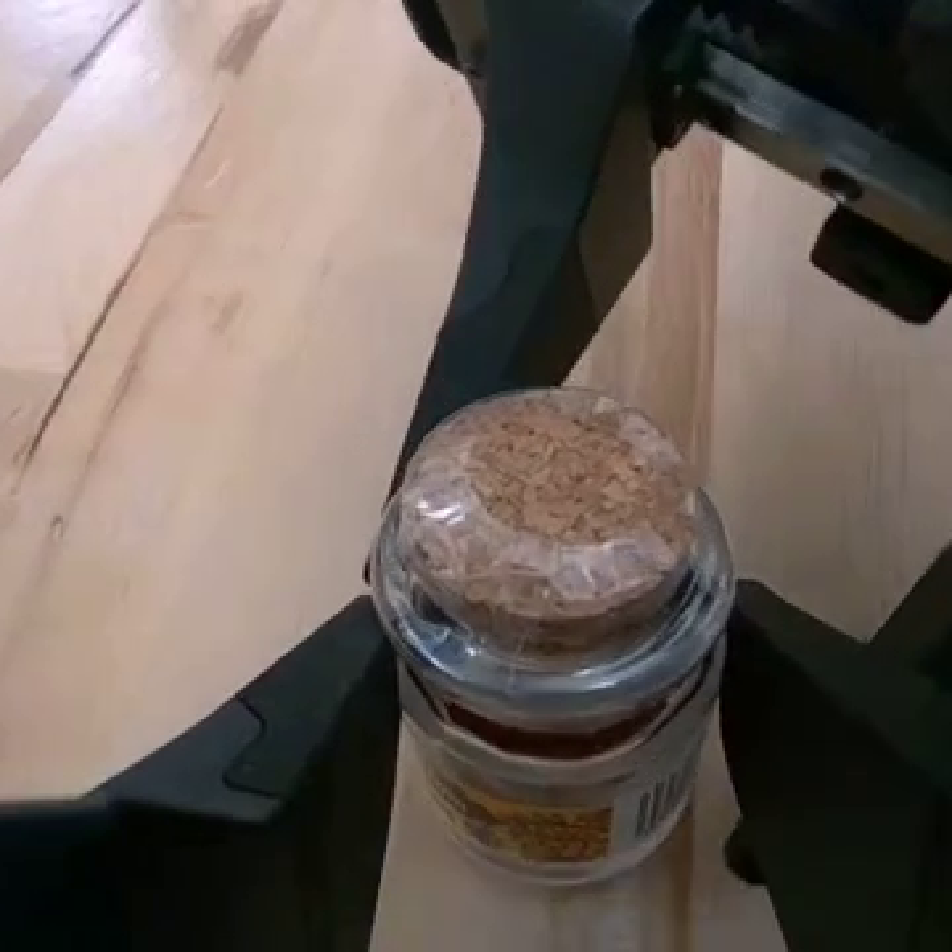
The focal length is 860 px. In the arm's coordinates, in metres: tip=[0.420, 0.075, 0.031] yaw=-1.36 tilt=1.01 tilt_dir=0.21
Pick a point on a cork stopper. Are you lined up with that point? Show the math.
Cork stopper: pixel (548, 506)
Where the gripper would land if lowered vertically: (562, 625)
Error right in the picture ≈ -0.004 m
Error up in the picture ≈ -0.003 m
Picture right, in the arm's axes = (cos(yaw), sin(yaw)) = (cos(-1.36), sin(-1.36)) = (0.209, -0.978)
Picture up, in the arm's axes = (-sin(yaw), cos(yaw)) = (0.978, 0.209)
Move = error right × picture right + error up × picture up = -0.004 × (0.209, -0.978) + (-0.003) × (0.978, 0.209) = (-0.004, 0.003) m
Goal = tip + move = (0.420, 0.075) + (-0.004, 0.003) = (0.416, 0.078) m
Length of the move = √((-0.004)² + 0.003²) = 0.005 m
Lined up (within 0.02 m)? 0.005 < 0.02, so yes
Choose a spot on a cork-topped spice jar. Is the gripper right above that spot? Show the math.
Cork-topped spice jar: pixel (554, 572)
Where the gripper would land if lowered vertically: (562, 625)
Error right in the picture ≈ -0.003 m
Error up in the picture ≈ -0.011 m (measured parallel to the ground, though from here the point appears above the landing spot)
Picture right, in the arm's axes = (cos(yaw), sin(yaw)) = (cos(-1.36), sin(-1.36)) = (0.209, -0.978)
Picture up, in the arm's axes = (-sin(yaw), cos(yaw)) = (0.978, 0.209)
Move = error right × picture right + error up × picture up = -0.003 × (0.209, -0.978) + (-0.011) × (0.978, 0.209) = (-0.011, 0.001) m
Goal = tip + move = (0.420, 0.075) + (-0.011, 0.001) = (0.409, 0.076) m
Length of the move = √((-0.011)² + 0.001²) = 0.011 m
Lined up (within 0.02 m)? 0.011 < 0.02, so yes
